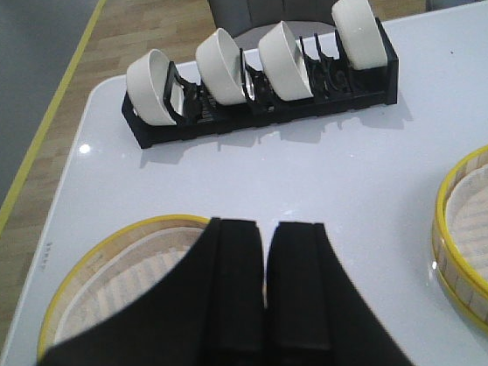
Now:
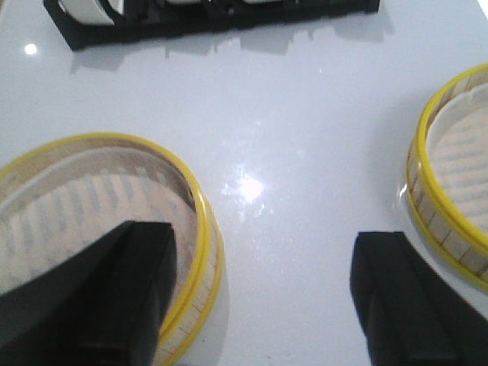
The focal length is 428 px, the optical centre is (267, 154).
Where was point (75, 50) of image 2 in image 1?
[144, 148]
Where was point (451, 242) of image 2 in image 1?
[475, 303]
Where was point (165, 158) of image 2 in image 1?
hidden
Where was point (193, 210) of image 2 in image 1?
hidden
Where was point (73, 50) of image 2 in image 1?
[142, 148]
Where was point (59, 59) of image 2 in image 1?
[131, 156]
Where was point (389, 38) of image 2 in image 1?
[409, 125]
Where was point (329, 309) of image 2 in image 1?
out of view
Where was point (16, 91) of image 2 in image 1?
[96, 184]
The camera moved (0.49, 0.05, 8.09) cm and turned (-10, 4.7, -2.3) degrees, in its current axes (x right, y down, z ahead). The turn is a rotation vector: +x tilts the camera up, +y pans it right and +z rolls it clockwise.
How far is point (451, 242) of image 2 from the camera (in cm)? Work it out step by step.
In image 1: (475, 303)
Lens distortion: small
With the camera's turn undone = (475, 303) rotated by (10, -4.7, 2.3) degrees = (421, 227)
Parallax in x = 421 - 451 = -30 px
Pixels from centre = 421 - 267 = 154 px
Depth = (focal length × move right - pixels from centre × move ahead) / parallax = (428 × 0.49 - 154 × 8.09) / (-30) = (209.72 - 1245.86) / (-30) = -1036.14 / (-30) = 34.5 cm
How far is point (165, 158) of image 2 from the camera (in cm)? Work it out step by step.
In image 1: hidden, so can't triangulate
Depth by eye ≈ 38.1 cm
